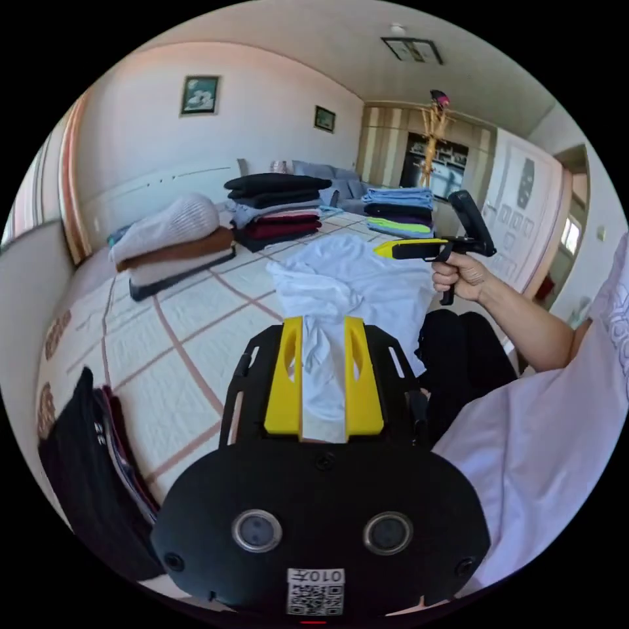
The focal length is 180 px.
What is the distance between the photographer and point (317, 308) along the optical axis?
436 mm

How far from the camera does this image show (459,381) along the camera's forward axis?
1.110 feet

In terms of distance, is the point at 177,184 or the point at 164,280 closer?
the point at 164,280

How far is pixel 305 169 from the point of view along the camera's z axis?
2266mm

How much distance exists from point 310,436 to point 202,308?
39.9cm

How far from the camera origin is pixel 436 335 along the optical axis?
0.467 meters

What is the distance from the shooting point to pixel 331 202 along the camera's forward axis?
205.4cm

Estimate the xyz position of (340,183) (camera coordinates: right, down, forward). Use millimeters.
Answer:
(433, -2441, 2738)

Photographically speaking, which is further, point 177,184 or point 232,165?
point 232,165

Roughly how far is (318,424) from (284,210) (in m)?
0.739

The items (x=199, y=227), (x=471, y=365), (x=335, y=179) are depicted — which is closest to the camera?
(x=471, y=365)

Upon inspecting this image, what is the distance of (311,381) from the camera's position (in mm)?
302

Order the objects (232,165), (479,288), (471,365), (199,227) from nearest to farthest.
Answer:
1. (479,288)
2. (471,365)
3. (199,227)
4. (232,165)

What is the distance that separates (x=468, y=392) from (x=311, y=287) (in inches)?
18.79

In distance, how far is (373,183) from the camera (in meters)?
3.363

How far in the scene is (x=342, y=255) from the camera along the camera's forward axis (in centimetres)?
68.0

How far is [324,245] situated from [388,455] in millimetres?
769

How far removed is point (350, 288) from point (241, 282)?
0.322 meters

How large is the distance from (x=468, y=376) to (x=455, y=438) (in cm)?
20.7

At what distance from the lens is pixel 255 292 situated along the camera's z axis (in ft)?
1.583

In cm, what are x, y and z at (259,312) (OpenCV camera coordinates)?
(-13.5, -2.0, 42.2)

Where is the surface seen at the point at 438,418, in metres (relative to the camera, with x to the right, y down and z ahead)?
(0.243, 0.195, 0.289)

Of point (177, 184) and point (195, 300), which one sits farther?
point (177, 184)
